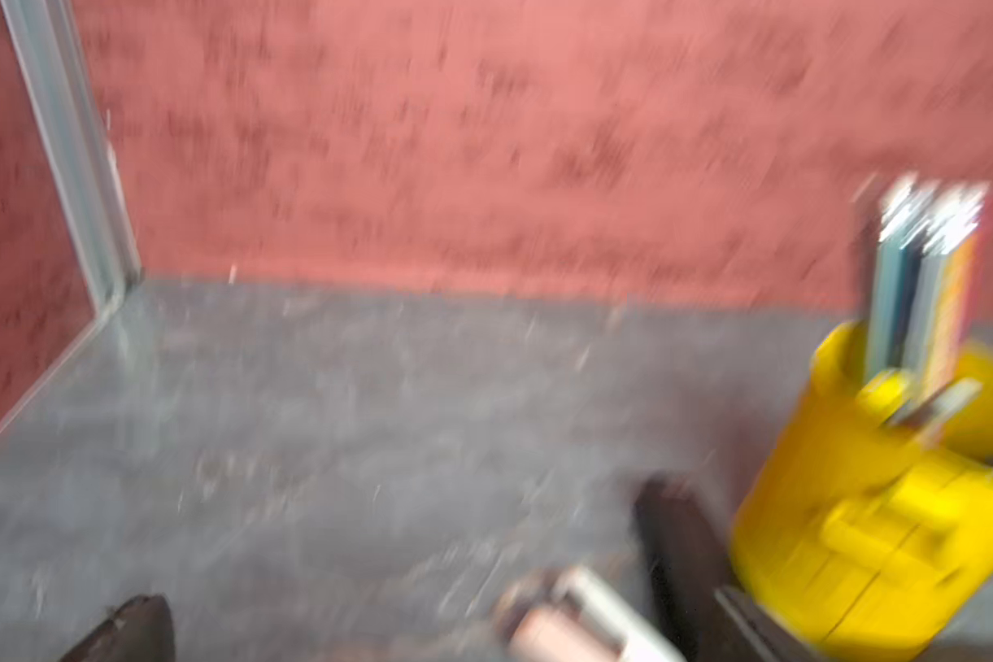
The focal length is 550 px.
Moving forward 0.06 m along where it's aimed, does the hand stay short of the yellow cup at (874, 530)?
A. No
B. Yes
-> B
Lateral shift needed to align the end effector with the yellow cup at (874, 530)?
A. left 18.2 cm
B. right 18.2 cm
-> B
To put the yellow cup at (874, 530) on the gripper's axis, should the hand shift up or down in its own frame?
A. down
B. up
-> A
